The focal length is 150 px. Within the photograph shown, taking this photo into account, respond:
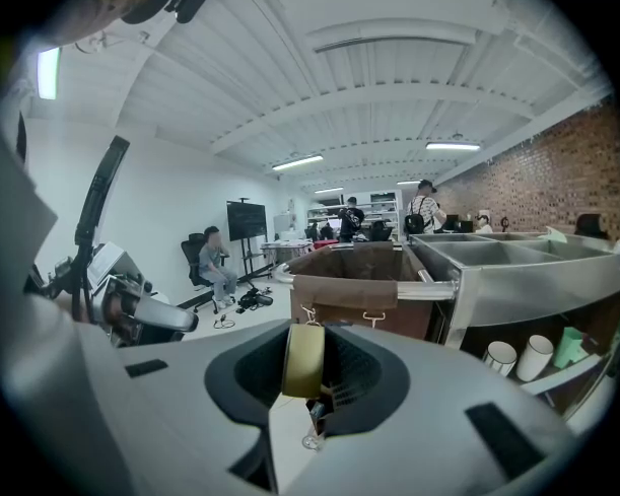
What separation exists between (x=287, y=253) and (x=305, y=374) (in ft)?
12.625

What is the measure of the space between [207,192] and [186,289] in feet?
6.012

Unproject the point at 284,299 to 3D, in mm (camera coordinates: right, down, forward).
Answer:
(-430, 882, 2509)

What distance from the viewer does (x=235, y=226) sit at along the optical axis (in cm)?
299.5

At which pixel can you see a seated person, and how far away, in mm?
(213,258), 2213 mm

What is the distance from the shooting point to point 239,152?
2889 mm

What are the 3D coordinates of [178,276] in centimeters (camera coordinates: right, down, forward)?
(-214.5, 47.8, 201.3)

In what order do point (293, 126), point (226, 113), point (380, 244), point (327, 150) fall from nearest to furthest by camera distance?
point (380, 244) → point (226, 113) → point (293, 126) → point (327, 150)

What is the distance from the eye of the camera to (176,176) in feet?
6.369

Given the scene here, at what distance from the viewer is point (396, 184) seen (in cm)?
437.8

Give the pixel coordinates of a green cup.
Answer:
(566, 347)

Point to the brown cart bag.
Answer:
(352, 279)

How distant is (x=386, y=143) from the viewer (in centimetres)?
285.8

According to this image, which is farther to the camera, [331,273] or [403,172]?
[403,172]

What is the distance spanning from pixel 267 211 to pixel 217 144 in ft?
6.756

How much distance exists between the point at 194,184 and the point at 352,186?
14.633 ft

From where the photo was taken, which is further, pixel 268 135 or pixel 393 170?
pixel 393 170

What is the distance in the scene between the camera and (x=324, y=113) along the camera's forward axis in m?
2.033

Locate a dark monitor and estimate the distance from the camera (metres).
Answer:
(246,220), 3.236 metres

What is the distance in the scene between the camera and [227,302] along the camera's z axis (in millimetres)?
2281

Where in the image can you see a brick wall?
(552, 186)

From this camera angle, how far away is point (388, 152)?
324.6 cm

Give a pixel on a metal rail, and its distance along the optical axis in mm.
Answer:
[434, 288], 163 mm
